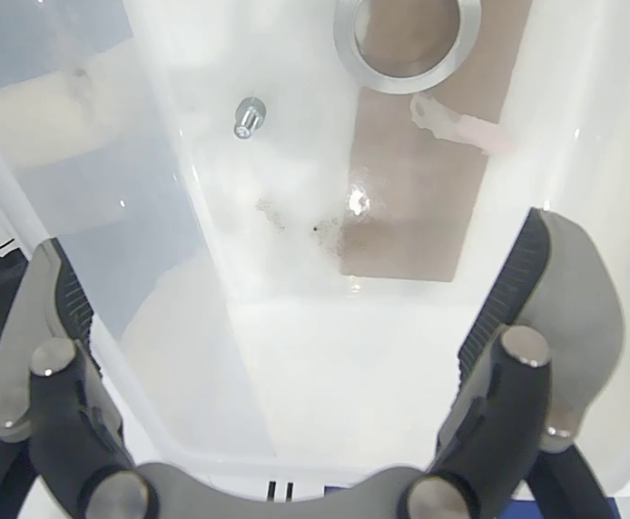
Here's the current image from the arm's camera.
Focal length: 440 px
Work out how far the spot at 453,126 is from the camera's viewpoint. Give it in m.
0.187 m.

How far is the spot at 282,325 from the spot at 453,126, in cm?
I'd say 16.1 cm.

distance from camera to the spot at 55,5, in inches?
The depth is 4.5 in.

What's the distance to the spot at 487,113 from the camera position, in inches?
Estimated at 7.2 in.

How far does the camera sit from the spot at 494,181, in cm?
The depth is 20.6 cm.

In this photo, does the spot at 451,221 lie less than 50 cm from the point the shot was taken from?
yep

